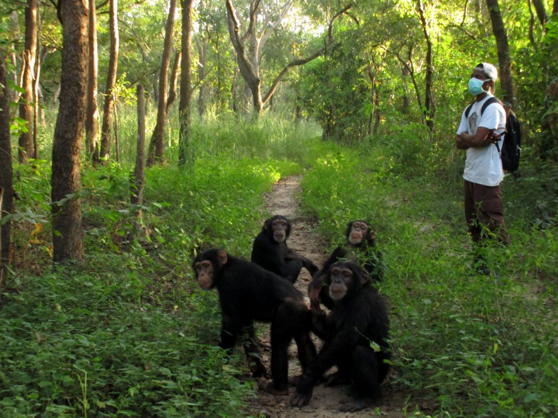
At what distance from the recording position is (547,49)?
9008 millimetres

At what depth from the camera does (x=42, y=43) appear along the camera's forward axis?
1731cm

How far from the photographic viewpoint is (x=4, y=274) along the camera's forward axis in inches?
225

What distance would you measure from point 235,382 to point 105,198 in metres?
5.39

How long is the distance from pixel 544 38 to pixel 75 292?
772 cm

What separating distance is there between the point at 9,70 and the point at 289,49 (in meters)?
31.4

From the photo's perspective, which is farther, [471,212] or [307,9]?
[307,9]

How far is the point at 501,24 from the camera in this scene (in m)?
9.78

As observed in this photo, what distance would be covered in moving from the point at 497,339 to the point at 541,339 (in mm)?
348

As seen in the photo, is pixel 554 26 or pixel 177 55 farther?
pixel 177 55

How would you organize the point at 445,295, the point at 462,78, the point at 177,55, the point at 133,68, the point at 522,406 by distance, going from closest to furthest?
the point at 522,406 → the point at 445,295 → the point at 462,78 → the point at 177,55 → the point at 133,68

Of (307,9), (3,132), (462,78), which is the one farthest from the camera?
(307,9)

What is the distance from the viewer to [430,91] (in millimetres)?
16324

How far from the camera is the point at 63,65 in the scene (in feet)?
20.1

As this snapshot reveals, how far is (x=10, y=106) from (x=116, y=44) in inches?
310

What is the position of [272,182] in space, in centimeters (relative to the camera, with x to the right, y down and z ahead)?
(-17, -66, 1455)

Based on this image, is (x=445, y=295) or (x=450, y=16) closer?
(x=445, y=295)

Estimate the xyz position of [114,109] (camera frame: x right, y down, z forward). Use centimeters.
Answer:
(-316, -192, 1116)

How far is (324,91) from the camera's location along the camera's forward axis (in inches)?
950

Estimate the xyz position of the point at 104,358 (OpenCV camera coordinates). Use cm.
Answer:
(-119, 103, 397)

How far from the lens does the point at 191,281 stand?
650 cm

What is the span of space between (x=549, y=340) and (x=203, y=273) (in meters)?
2.67

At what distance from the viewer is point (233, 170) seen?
13192 millimetres
